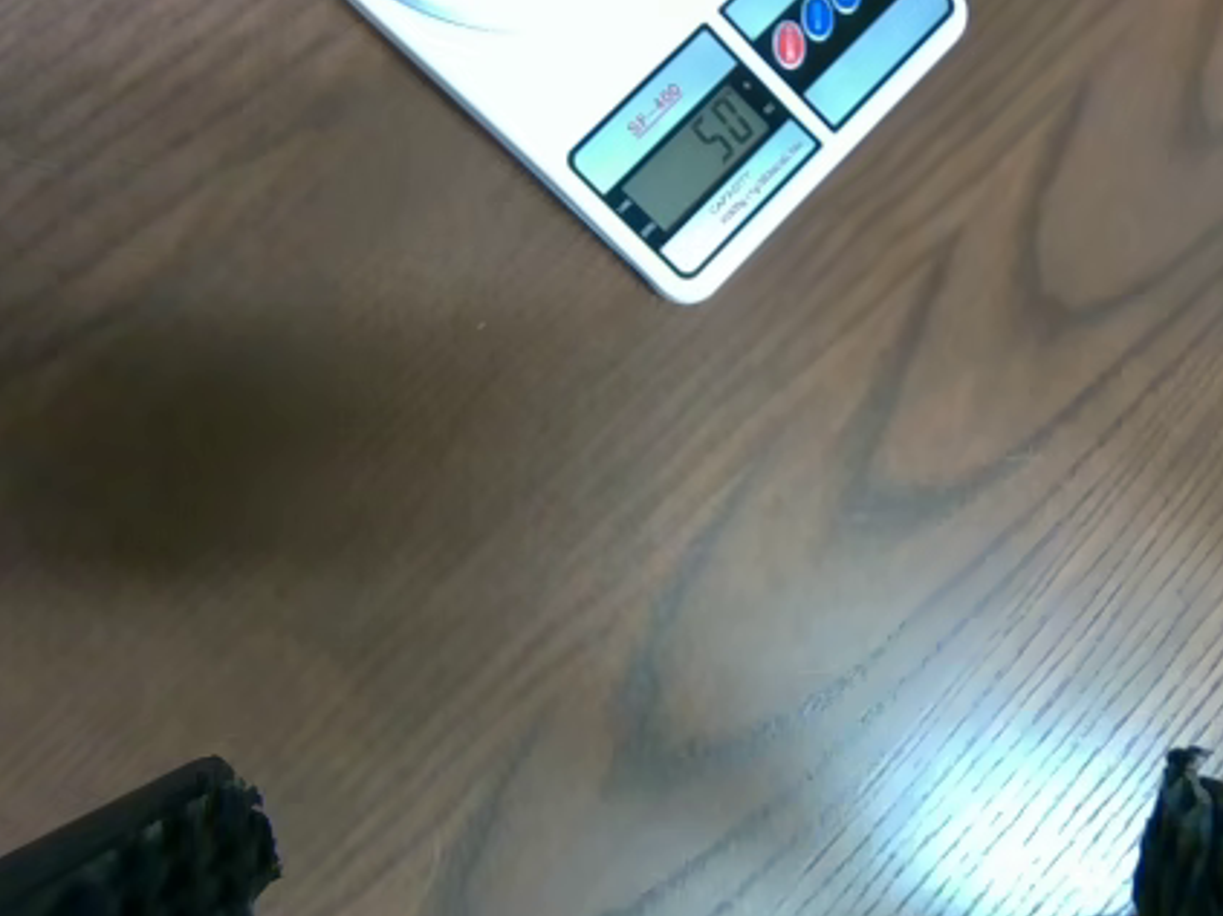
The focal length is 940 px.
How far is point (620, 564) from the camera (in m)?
0.306
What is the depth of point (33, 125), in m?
0.296
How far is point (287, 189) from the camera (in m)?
0.305
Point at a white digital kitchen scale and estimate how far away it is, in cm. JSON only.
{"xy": [683, 88], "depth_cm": 30.5}
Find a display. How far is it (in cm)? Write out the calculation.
Position in the image: (709, 145)
Opposite edges: (645, 210), (751, 104)
Apparent span = √((751 − 645)² + (210 − 104)²) = 150 px
Real span ≈ 5.1 cm
Distance = focal length × real span ÷ apparent span = 940 × 5.1 ÷ 150 = 32.0 cm
